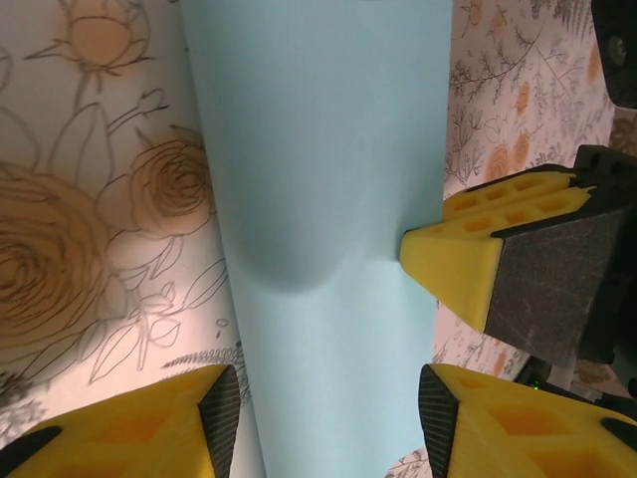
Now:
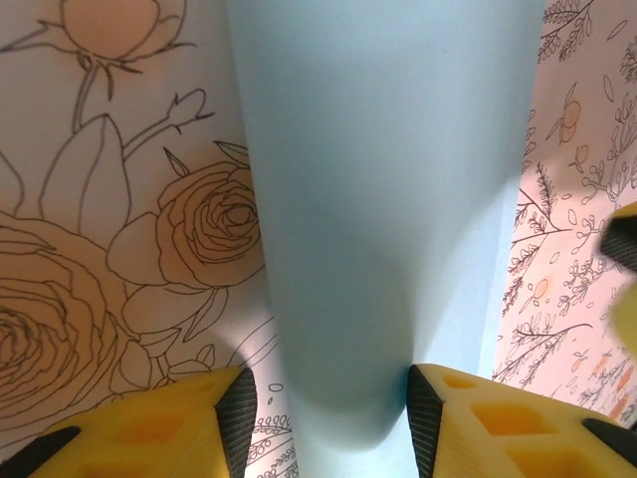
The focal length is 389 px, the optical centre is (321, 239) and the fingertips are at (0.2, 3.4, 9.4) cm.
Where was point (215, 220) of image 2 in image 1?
[172, 183]
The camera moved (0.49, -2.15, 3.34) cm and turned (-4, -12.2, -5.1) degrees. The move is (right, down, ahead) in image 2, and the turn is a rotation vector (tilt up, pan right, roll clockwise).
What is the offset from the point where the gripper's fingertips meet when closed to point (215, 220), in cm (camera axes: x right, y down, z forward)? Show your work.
In image 1: (172, 183)
Lens distortion: small
With the camera's turn undone = (172, 183) rotated by (4, 12.2, 5.1) degrees = (266, 150)
Shift in y = 150 - 220 = -70 px
Pixels from centre = 150 - 239 = -89 px
Depth = (focal length * move down - pixels from centre * move ahead) / shift = (389 * (-2.15) - (-89) * 3.34) / (-70) = (-836.35 - (-297.26)) / (-70) = -539.09 / (-70) = 7.7 cm
Right of the camera = (x - centre x) * depth / focal length = (215 - 321) * 7.7 / 389 = -2.1 cm
Down from the camera = (y - centre y) * depth / focal length = (220 - 239) * 7.7 / 389 = -0.4 cm
Offset = (right, down, depth) - fingertips = (-2.1, -0.4, 7.7) - (0.2, 3.4, 9.4) = (-2.3, -3.8, -1.7) cm
Is that point where the fingertips would close? no
